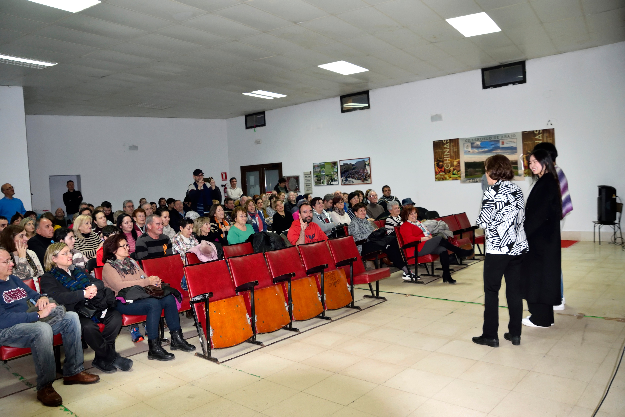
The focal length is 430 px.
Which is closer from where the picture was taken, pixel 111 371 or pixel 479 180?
pixel 111 371

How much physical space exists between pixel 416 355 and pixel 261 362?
4.18 ft

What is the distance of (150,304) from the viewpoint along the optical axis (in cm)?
369

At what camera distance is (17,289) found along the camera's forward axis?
3.20 meters

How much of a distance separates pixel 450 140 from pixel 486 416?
8.02 meters

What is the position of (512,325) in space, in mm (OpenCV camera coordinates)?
(1684, 985, 3586)

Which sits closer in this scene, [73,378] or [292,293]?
[73,378]

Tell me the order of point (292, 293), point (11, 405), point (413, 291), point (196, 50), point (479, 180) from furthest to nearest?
point (479, 180), point (196, 50), point (413, 291), point (292, 293), point (11, 405)

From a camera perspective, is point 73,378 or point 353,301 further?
point 353,301

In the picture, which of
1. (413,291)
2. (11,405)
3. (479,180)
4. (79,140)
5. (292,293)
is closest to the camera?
(11,405)

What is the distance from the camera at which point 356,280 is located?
4.83 m

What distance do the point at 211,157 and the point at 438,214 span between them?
771cm

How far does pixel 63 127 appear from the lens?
11.0 meters

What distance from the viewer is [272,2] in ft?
17.4

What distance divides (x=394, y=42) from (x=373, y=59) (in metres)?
0.97

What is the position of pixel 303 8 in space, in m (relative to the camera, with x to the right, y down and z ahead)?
(-0.12, -2.61, 5.57)

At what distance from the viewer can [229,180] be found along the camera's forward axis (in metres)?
13.3

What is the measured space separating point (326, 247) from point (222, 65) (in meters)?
4.73

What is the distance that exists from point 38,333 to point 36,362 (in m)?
0.21

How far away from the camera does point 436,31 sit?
678cm

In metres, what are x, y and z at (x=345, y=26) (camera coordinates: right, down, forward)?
(0.49, -2.71, 6.32)

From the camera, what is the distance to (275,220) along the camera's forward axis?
7223 mm

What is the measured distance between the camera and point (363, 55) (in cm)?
788
